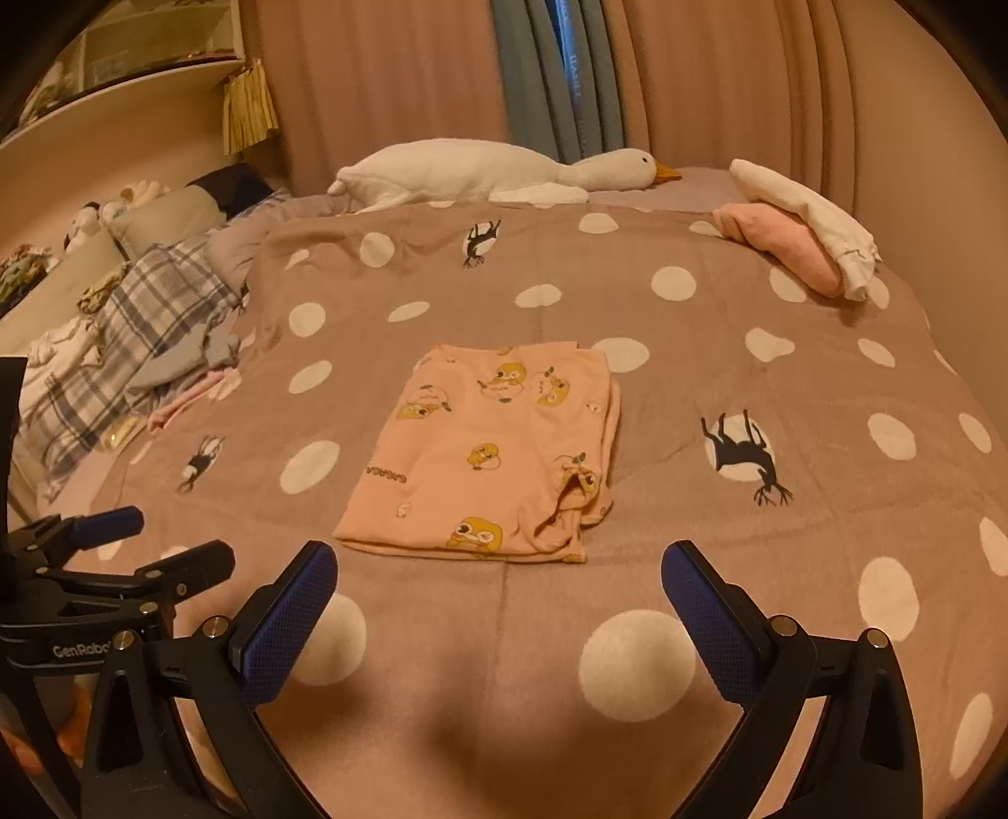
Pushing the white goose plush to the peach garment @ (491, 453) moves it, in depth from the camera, closer
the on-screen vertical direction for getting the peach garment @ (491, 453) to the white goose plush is up
